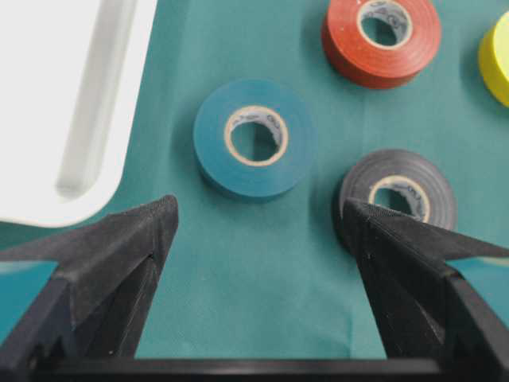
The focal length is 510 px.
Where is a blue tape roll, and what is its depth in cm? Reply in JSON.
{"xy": [242, 101], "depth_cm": 29.5}
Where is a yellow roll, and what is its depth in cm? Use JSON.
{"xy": [494, 49], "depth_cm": 33.0}
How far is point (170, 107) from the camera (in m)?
0.306
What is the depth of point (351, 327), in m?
0.286
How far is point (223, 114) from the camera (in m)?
0.291
